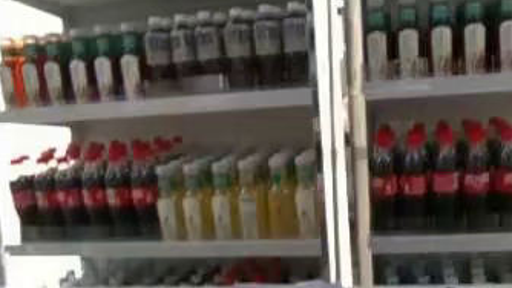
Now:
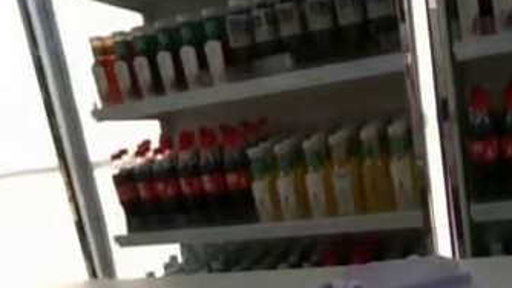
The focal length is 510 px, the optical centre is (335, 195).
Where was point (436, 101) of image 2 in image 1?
[342, 137]
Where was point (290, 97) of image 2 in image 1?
[207, 118]
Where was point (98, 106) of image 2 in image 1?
[1, 108]
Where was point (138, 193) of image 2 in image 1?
[36, 202]
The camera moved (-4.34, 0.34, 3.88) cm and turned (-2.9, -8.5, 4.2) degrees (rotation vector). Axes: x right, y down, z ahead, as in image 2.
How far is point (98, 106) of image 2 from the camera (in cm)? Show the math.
In image 1: (1, 108)
Lens distortion: small
With the camera's turn undone = (1, 108) rotated by (2.9, 8.5, -4.2) degrees = (92, 110)
Parallax in x = 92 - 98 = -6 px, too small to triangulate
Estimated depth ≈ 143.4 cm
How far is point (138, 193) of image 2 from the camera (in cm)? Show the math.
In image 1: (36, 202)
Lens distortion: small
With the camera's turn undone = (36, 202) rotated by (2.9, 8.5, -4.2) degrees = (130, 194)
Parallax in x = 130 - 138 = -8 px, too small to triangulate
Estimated depth ≈ 141.6 cm
